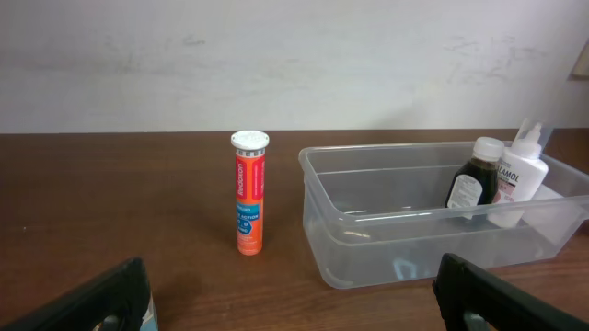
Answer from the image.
1. Which side of the fingers is the container at (383, 229) on, and how far over? Use mm. Format: JSON Positive means right.
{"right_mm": 76}
2. how much do we shift the wrist sideways to center the fingers on the white bottle at (522, 170)
Use mm. Format: JSON Count right as positive.
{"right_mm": 277}
3. How far forward along the approach axis does the dark bottle at (473, 188) sit relative to the gripper's fingertips? Use mm. Format: JSON
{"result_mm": 249}
4. Camera view: the dark bottle at (473, 188) left or right of the gripper? Format: JSON
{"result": "right"}
5. So how far away from us is the white bottle at (522, 170) in this picture? Use mm. Format: JSON
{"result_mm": 362}
6. would 200 mm of forward travel leave the gripper short of the container at (383, 229)
Format: JSON
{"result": false}
